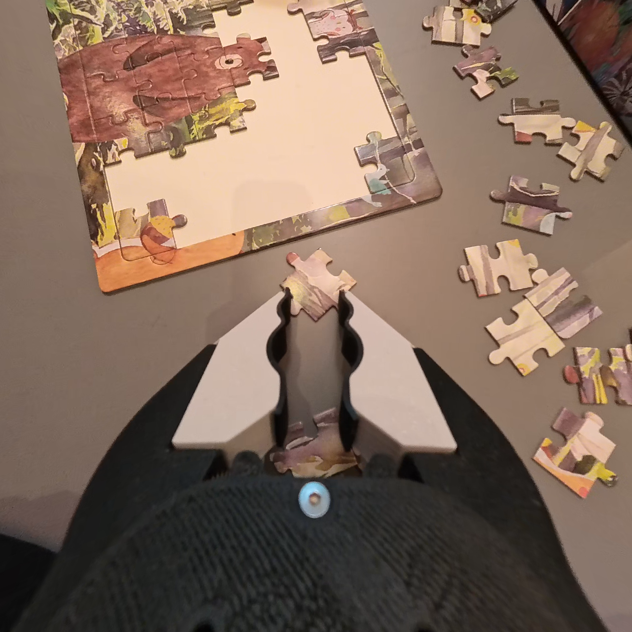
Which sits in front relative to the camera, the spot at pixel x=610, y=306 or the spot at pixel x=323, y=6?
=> spot at pixel x=610, y=306
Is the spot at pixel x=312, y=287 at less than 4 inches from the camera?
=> No.
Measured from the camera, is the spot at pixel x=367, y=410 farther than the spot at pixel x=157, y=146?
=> No.
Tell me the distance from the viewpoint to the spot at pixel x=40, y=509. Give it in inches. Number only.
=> 5.4
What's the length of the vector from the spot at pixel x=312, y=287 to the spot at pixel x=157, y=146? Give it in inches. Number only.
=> 5.4
